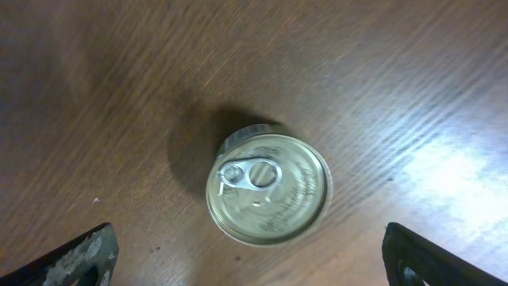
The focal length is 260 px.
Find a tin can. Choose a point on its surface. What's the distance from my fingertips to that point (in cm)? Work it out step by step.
Where the fingertips would meet: pixel (251, 236), depth ≈ 9.5 cm
Tin can: pixel (271, 187), depth ≈ 15.6 cm
Forward = object depth - fingertip depth = 15.6 - 9.5 = 6.1 cm
Right of the fingertips ≈ 1.2 cm
Down from the fingertips ≈ -0.7 cm
Distance = √(forward² + right² + down²) = √(6.1² + 1.2² + (-0.7)²) = 6.3 cm
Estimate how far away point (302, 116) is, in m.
0.18
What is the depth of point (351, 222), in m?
0.20
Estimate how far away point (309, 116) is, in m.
0.18
